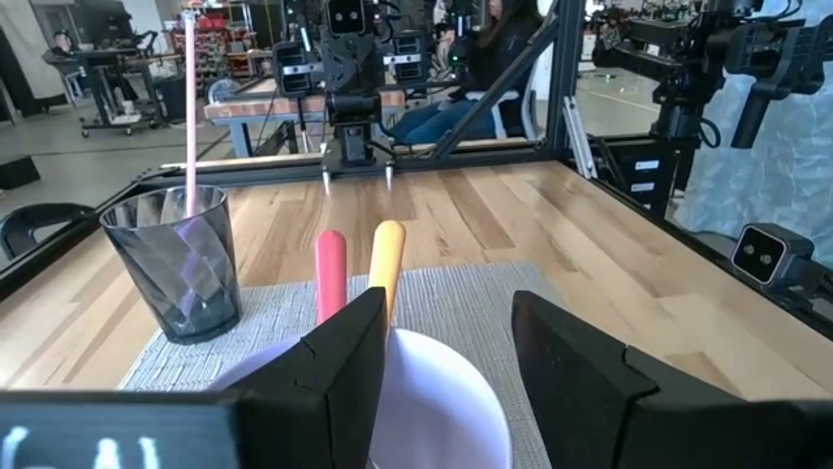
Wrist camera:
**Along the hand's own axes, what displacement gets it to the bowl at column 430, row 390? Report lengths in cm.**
0.4 to the left, 11.2 down, 10.4 forward

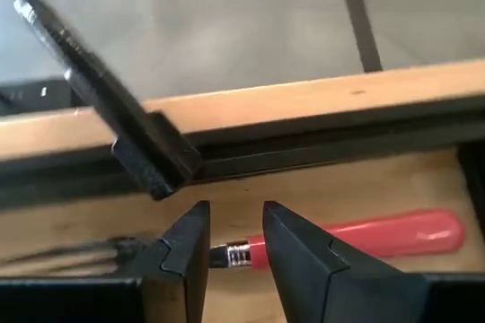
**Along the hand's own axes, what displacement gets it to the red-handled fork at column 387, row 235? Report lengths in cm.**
6.4 to the right, 1.6 down, 0.8 forward

